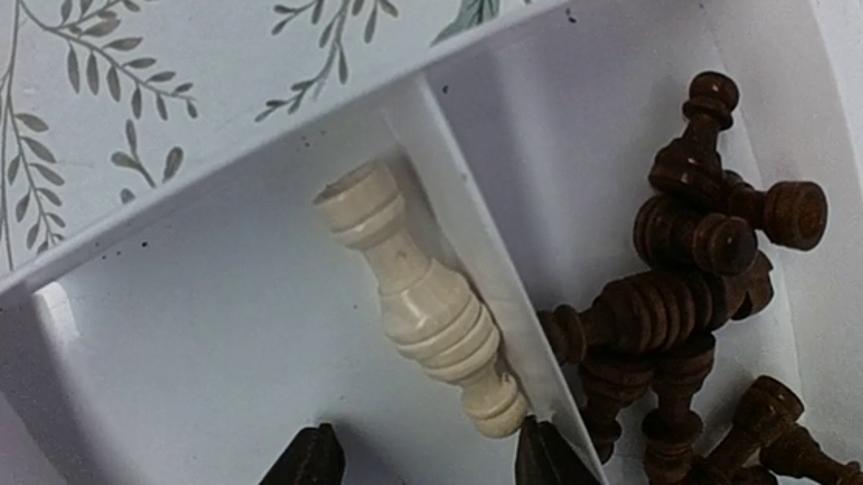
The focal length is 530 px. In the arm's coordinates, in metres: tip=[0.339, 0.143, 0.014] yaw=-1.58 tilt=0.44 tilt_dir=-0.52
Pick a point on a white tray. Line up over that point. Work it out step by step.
White tray: pixel (109, 398)
Spot straight below the gripper: (417, 432)
Gap right in the image ≈ -0.062 m
Gap up in the image ≈ 0.010 m
Image right, in the arm's axes = (cos(yaw), sin(yaw)) = (cos(-1.58), sin(-1.58)) = (-0.009, -1.000)
Image up, in the arm's axes = (-sin(yaw), cos(yaw)) = (1.000, -0.009)
Move = gap right · image right + gap up · image up = -0.062 · (-0.009, -1.000) + 0.010 · (1.000, -0.009) = (0.011, 0.062) m
New position = tip + move = (0.339, 0.143) + (0.011, 0.062) = (0.350, 0.205) m
Distance to move = √(0.011² + 0.062²) = 0.063 m
Lined up already (within 0.02 m)? 0.063 ≥ 0.02, so no
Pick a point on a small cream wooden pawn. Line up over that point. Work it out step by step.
Small cream wooden pawn: pixel (434, 319)
Spot straight below the gripper: (417, 432)
Gap right in the image ≈ 0.001 m
Gap up in the image ≈ 0.029 m
Image right, in the arm's axes = (cos(yaw), sin(yaw)) = (cos(-1.58), sin(-1.58)) = (-0.009, -1.000)
Image up, in the arm's axes = (-sin(yaw), cos(yaw)) = (1.000, -0.009)
Move = gap right · image right + gap up · image up = 0.001 · (-0.009, -1.000) + 0.029 · (1.000, -0.009) = (0.029, -0.001) m
New position = tip + move = (0.339, 0.143) + (0.029, -0.001) = (0.368, 0.142) m
Distance to move = √(0.029² + (-0.001)²) = 0.029 m
Lined up already (within 0.02 m)? 0.029 ≥ 0.02, so no
